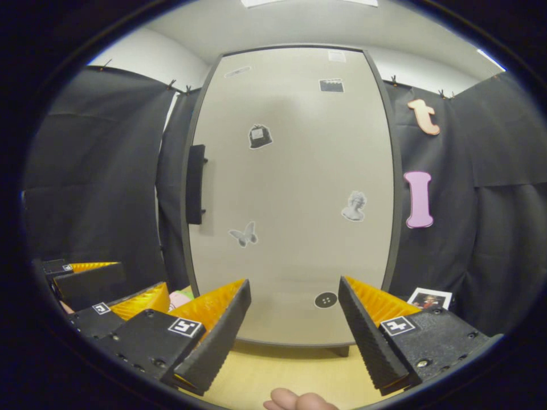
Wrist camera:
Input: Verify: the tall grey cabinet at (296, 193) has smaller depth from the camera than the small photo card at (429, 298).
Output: yes
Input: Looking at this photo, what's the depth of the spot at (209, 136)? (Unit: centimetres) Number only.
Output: 30.7
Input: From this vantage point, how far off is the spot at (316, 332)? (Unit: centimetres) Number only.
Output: 26.4
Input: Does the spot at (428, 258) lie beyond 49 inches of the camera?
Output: no
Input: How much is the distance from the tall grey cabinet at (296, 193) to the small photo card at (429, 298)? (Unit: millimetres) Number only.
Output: 560
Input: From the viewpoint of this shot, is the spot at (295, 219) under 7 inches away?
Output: no
